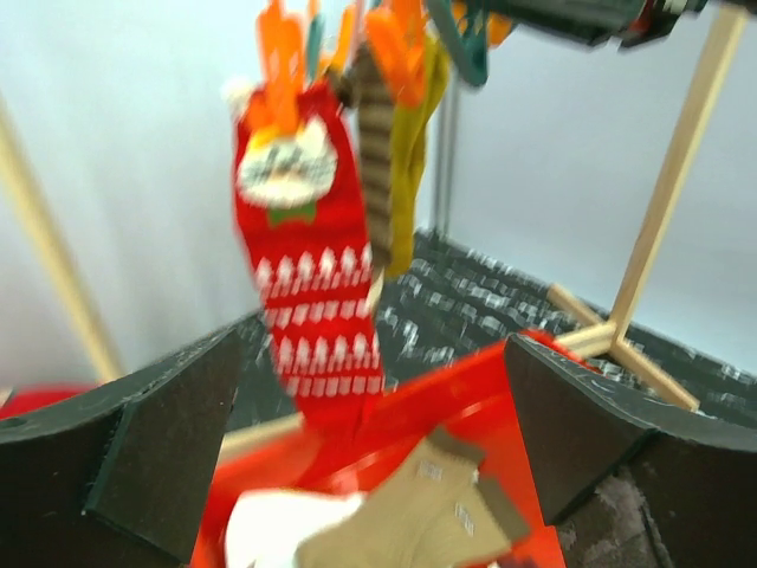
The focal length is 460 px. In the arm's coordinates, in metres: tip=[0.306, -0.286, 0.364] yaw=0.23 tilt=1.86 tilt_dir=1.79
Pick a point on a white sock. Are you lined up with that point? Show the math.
White sock: pixel (285, 525)
Where the gripper would land if lowered vertically: below the picture
Gap right in the picture ≈ -0.092 m
Gap up in the picture ≈ 0.121 m
Picture right, in the arm's axes = (cos(yaw), sin(yaw)) = (cos(0.23), sin(0.23)) = (0.974, 0.228)
Picture up, in the arm's axes = (-sin(yaw), cos(yaw)) = (-0.228, 0.974)
Move = gap right * picture right + gap up * picture up = -0.092 * (0.974, 0.228) + 0.121 * (-0.228, 0.974) = (-0.117, 0.097) m
New position = tip + move = (0.306, -0.286) + (-0.117, 0.097) = (0.189, -0.189) m
Length of the move = sqrt((-0.117)^2 + 0.097^2) = 0.152 m
Lined up (within 0.02 m)? 0.152 >= 0.02, so no
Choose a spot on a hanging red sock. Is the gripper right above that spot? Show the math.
Hanging red sock: pixel (314, 272)
Where the gripper would land if lowered vertically: below the picture
Gap right in the picture ≈ -0.041 m
Gap up in the picture ≈ 0.140 m
Picture right, in the arm's axes = (cos(yaw), sin(yaw)) = (cos(0.23), sin(0.23)) = (0.974, 0.228)
Picture up, in the arm's axes = (-sin(yaw), cos(yaw)) = (-0.228, 0.974)
Move = gap right * picture right + gap up * picture up = -0.041 * (0.974, 0.228) + 0.140 * (-0.228, 0.974) = (-0.072, 0.127) m
New position = tip + move = (0.306, -0.286) + (-0.072, 0.127) = (0.234, -0.159) m
Length of the move = sqrt((-0.072)^2 + 0.127^2) = 0.146 m
Lined up (within 0.02 m)? 0.146 >= 0.02, so no
